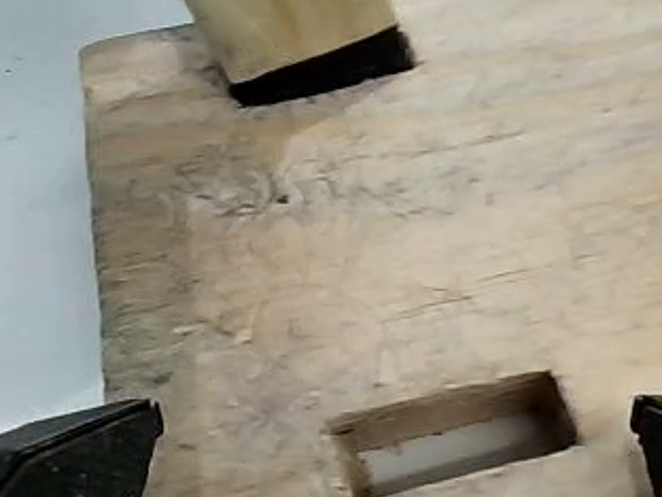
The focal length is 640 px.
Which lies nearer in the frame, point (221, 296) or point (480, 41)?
point (221, 296)

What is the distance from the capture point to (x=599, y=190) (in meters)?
0.122

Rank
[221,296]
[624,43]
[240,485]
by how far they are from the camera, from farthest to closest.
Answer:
[624,43] → [221,296] → [240,485]

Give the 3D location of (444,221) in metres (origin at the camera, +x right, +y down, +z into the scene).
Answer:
(0.021, -0.005, 0.122)

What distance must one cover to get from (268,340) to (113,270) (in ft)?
0.115

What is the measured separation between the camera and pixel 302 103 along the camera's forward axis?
0.494 feet

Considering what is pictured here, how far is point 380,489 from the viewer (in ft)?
0.311

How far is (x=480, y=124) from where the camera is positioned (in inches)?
5.43

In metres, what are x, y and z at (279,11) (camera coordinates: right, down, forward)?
(-0.010, -0.048, 0.148)

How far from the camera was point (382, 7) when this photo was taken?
15.1 centimetres

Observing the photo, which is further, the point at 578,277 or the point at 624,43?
the point at 624,43

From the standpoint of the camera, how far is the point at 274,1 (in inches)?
5.81

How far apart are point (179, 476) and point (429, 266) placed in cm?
5.5

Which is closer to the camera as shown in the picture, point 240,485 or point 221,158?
point 240,485

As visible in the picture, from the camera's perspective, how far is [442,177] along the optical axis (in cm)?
12.9

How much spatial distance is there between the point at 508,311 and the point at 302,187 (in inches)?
1.93

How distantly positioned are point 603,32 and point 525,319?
82mm

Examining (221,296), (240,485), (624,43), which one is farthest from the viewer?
(624,43)

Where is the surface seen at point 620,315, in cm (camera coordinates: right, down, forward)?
(4.8, 1.1, 10.3)

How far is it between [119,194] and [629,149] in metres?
0.101

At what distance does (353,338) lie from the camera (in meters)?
0.107

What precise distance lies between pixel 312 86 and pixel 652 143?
7.3cm

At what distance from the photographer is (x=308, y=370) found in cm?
10.5
